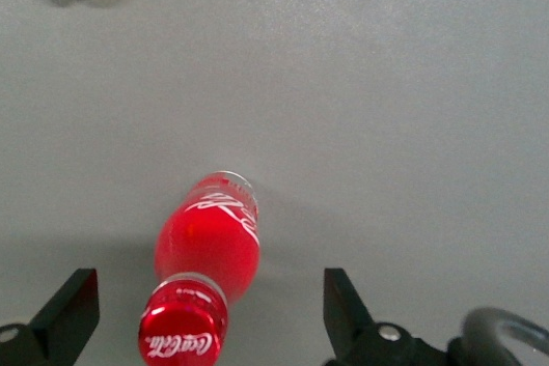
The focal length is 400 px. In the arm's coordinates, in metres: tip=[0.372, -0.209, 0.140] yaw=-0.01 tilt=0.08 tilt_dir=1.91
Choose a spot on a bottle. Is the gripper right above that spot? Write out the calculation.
Bottle: pixel (202, 256)
Spot straight below the gripper: (205, 277)
Error right in the image ≈ -0.001 m
Error up in the image ≈ 0.009 m
Image right, in the arm's axes = (cos(yaw), sin(yaw)) = (cos(-0.01), sin(-0.01)) = (1.000, -0.010)
Image up, in the arm's axes = (-sin(yaw), cos(yaw)) = (0.010, 1.000)
Move = error right * image right + error up * image up = -0.001 * (1.000, -0.010) + 0.009 * (0.010, 1.000) = (-0.001, 0.009) m
Goal = tip + move = (0.372, -0.209) + (-0.001, 0.009) = (0.371, -0.200) m
Distance to move = sqrt((-0.001)^2 + 0.009^2) = 0.009 m
Lined up (within 0.02 m)? 0.009 < 0.02, so yes
